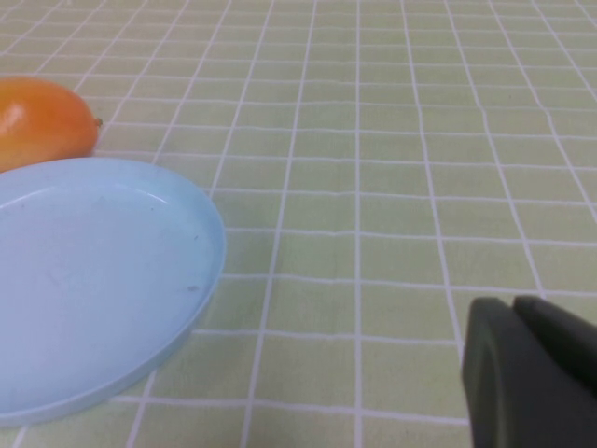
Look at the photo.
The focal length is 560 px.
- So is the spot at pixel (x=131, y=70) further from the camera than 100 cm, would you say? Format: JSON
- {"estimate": false}
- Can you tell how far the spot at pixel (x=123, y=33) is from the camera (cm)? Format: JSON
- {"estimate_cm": 59.1}
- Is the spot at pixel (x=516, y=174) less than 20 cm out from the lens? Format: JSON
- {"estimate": false}
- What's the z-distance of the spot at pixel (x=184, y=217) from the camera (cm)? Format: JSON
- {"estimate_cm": 35.3}
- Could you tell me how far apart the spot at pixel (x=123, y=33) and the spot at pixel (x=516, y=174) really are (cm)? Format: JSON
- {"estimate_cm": 41.8}
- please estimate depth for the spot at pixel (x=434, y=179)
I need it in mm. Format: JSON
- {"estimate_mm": 399}
